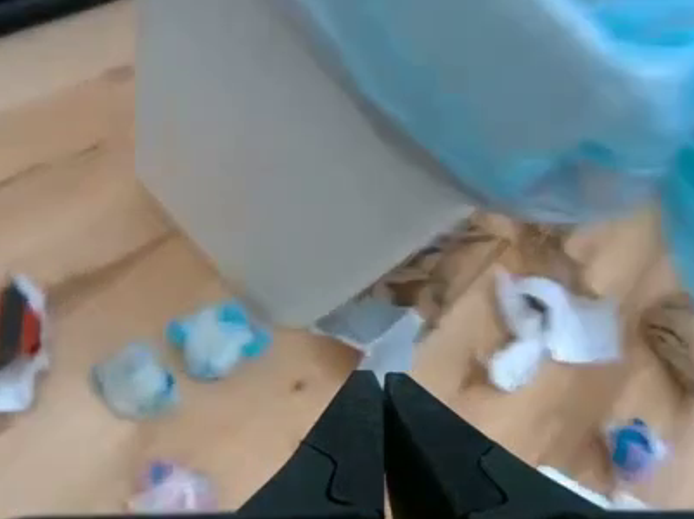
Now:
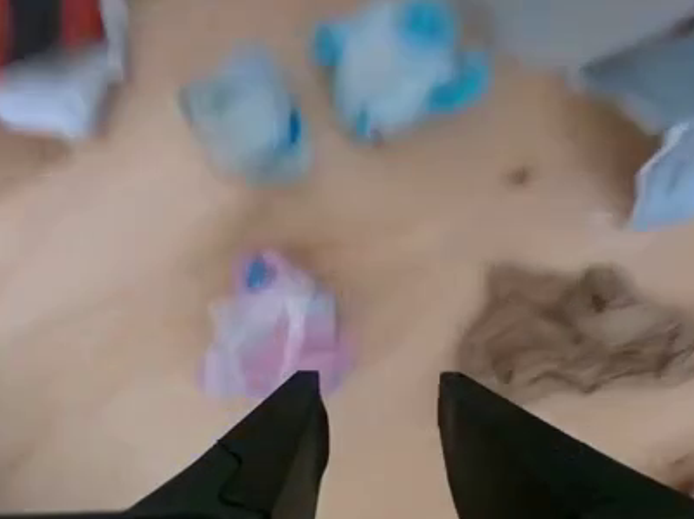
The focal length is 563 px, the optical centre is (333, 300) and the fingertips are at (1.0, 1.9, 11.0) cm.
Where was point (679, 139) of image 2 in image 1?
[371, 350]
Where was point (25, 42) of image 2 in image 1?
[1, 359]
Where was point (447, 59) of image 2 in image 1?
[247, 330]
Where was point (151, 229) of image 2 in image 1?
[76, 461]
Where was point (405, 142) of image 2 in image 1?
[232, 378]
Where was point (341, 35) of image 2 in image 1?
[186, 326]
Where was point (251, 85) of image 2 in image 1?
[145, 359]
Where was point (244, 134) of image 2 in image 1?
[143, 387]
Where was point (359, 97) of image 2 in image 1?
[201, 357]
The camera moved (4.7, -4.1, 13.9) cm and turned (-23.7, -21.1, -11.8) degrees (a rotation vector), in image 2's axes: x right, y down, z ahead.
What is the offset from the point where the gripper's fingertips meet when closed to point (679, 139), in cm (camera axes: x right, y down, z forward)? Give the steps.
Same point in image 1: (371, 350)
Lens distortion: too large to triangulate
Depth ≈ 19.6 cm
Right of the camera ≈ 12.2 cm
Down from the camera ≈ -5.7 cm
From the fingertips = (right, down, depth) − fingertips = (12.2, -5.7, 19.6) − (1.0, 1.9, 11.0) = (11.2, -7.6, 8.6) cm
If I closed now, would that point be between the fingertips? no
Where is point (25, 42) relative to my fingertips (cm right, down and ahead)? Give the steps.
Same point in image 1: (1, 359)
Lens distortion: small
Corrected for the turn = (1, 359) rotated by (23.7, 21.1, 11.8) degrees = (248, 82)
Disparity in x = 248 − 25 = 223 px
Pixels from centre = 248 − 333 = -85 px
Depth = (focal length × move right − pixels from centre × move ahead) ÷ disparity = (563 × 4.7 − (-85) × 13.9) ÷ 223 = (2646.1 − (-1181.5)) ÷ 223 = 3827.6 ÷ 223 = 17.2 cm
Right of the camera = (x − centre x) × depth ÷ focal length = (25 − 333) × 17.2 ÷ 563 = -9.4 cm
Down from the camera = (y − centre y) × depth ÷ focal length = (42 − 300) × 17.2 ÷ 563 = -7.9 cm
From the fingertips = (right, down, depth) − fingertips = (-9.4, -7.9, 17.2) − (1.0, 1.9, 11.0) = (-10.4, -9.8, 6.2) cm
If I closed now, would that point be between the fingertips? no
